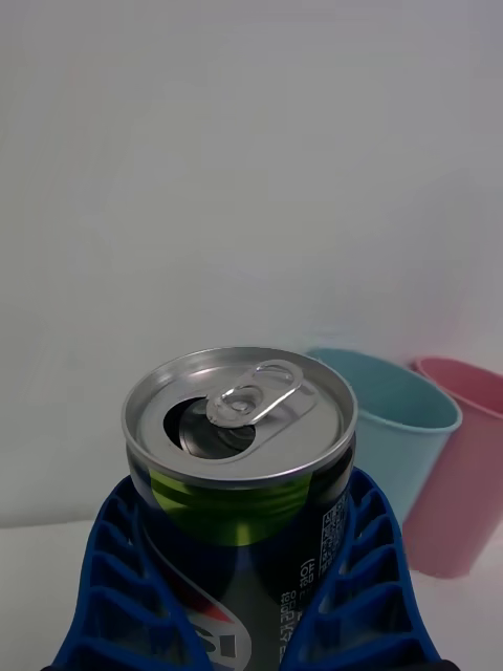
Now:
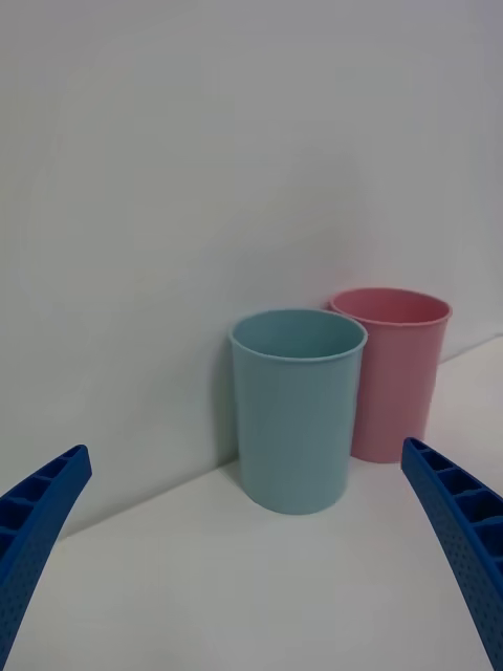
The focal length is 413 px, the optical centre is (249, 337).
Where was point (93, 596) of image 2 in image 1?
[47, 605]
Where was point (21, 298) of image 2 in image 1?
[92, 236]
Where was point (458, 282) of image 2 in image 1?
out of view
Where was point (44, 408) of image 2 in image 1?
[72, 367]
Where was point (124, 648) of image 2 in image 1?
out of view
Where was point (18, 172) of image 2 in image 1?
[138, 95]
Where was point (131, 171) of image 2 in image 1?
[259, 137]
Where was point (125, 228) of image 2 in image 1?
[230, 197]
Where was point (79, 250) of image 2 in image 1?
[172, 204]
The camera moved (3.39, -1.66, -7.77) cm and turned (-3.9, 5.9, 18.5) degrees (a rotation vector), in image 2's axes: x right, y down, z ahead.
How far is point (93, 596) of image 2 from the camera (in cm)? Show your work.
In image 1: (47, 605)
Lens distortion: small
With the camera's turn undone = (47, 605) rotated by (3.9, -5.9, -18.5) degrees = (97, 634)
Shift in y = 634 - 596 = 38 px
Pixels from centre = 634 - 337 = 297 px
Depth = (focal length * move down - pixels from centre * move ahead) / shift = (413 * (-1.66) - 297 * (-7.77)) / 38 = (-685.58 - (-2307.69)) / 38 = 1622.11 / 38 = 42.7 cm
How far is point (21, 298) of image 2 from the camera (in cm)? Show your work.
In image 1: (92, 236)
Lens distortion: small
With the camera's turn undone = (92, 236) rotated by (3.9, -5.9, -18.5) degrees = (8, 267)
Shift in y = 267 - 298 = -31 px
Pixels from centre = 267 - 337 = -70 px
Depth = (focal length * move down - pixels from centre * move ahead) / shift = (413 * (-1.66) - (-70) * (-7.77)) / (-31) = (-685.58 - 543.9) / (-31) = -1229.48 / (-31) = 39.7 cm
